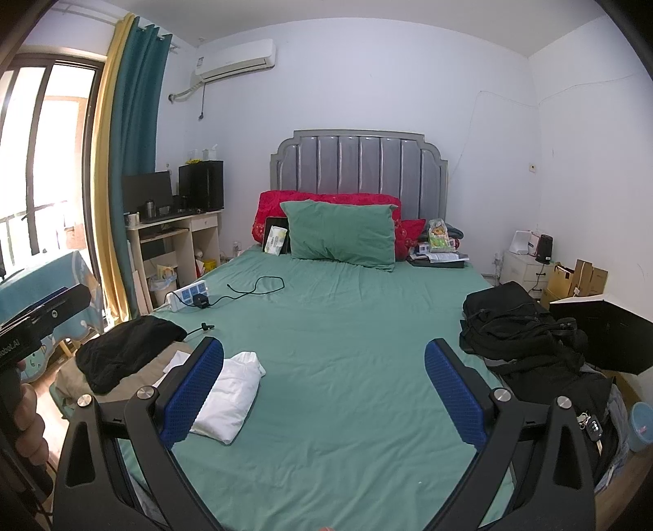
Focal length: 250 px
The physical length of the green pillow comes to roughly 620 millimeters.
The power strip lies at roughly 872 millimeters from the camera.
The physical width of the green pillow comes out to 317 millimeters.
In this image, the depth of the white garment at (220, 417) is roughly 384 millimeters.
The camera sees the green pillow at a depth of 1350 millimeters.
